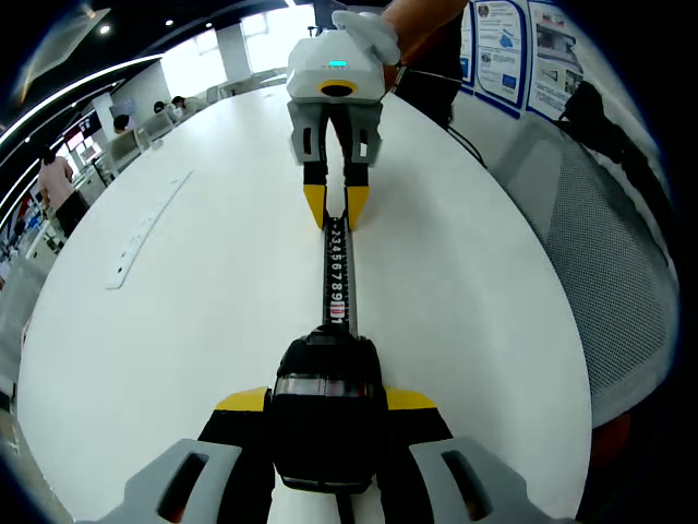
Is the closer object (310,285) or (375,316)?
(375,316)

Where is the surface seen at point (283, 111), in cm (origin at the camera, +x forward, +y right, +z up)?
(60.8, -17.2, 54.7)

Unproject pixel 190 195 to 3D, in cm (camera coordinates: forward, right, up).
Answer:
(33.2, -25.5, 14.3)

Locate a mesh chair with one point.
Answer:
[611,273]

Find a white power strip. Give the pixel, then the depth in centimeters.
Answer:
(148,227), 29.6 centimeters

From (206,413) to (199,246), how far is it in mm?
196

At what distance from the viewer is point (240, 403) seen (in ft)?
0.28

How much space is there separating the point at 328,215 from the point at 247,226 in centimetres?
10.2

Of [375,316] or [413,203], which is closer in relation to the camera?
[375,316]

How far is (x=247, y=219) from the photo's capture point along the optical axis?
0.27m

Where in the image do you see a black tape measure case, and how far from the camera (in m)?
(327,411), 0.075 m

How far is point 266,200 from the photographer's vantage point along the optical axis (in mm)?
290

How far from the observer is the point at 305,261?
224 mm

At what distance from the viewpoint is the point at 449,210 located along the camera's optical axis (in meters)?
0.26

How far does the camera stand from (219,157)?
41.7cm

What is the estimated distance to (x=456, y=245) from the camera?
0.23 metres

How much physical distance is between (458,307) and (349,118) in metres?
0.20

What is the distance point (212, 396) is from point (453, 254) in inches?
10.31

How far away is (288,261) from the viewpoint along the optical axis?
22.6 centimetres

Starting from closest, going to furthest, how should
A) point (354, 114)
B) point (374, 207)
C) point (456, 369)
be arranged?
point (456, 369) < point (354, 114) < point (374, 207)
